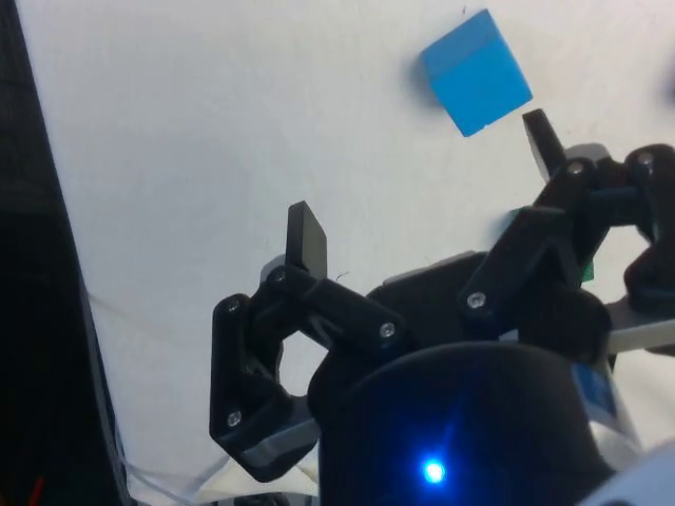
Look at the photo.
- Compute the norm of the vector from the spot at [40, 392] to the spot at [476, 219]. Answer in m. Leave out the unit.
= 0.982
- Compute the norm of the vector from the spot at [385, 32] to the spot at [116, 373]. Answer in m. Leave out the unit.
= 0.443
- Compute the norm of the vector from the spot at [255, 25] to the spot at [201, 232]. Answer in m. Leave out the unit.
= 0.185
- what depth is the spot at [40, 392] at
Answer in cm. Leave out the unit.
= 119.7
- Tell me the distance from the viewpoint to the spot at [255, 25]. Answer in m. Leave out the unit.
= 0.433
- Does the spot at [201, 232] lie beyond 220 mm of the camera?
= yes
